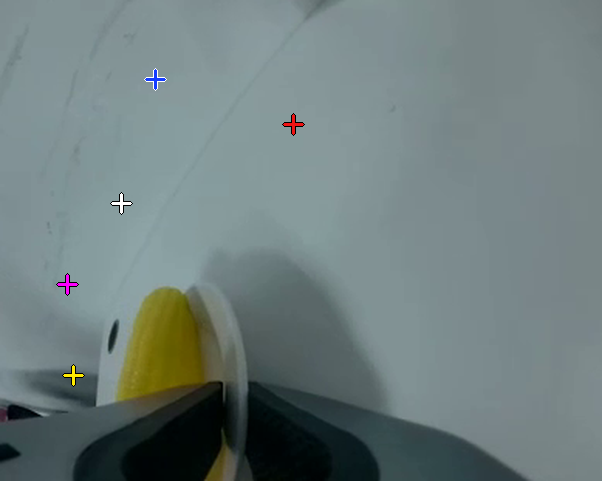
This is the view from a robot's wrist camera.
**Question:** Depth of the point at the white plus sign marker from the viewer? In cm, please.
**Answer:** 31.8 cm

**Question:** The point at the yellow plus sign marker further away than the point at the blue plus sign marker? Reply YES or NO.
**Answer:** YES

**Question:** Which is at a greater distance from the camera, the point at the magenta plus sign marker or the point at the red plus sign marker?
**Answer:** the point at the magenta plus sign marker

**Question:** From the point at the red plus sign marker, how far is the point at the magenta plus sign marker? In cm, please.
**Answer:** 53.6 cm

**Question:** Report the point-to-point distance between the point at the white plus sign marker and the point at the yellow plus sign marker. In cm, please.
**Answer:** 74.9 cm

